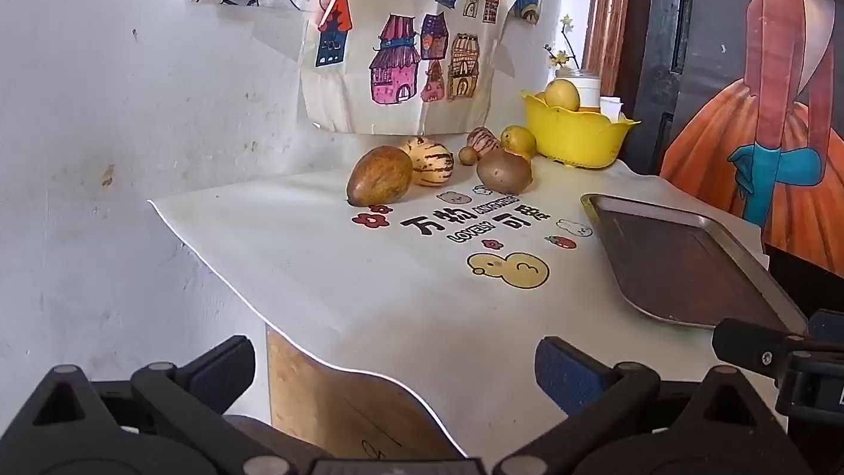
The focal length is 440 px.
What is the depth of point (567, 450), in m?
0.063
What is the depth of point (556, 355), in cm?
12.0
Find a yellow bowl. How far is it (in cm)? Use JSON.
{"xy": [579, 139], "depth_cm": 64.4}
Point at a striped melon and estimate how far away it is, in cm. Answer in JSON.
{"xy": [431, 161], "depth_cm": 46.6}
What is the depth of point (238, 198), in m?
0.379
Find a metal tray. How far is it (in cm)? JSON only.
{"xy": [678, 265], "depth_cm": 37.0}
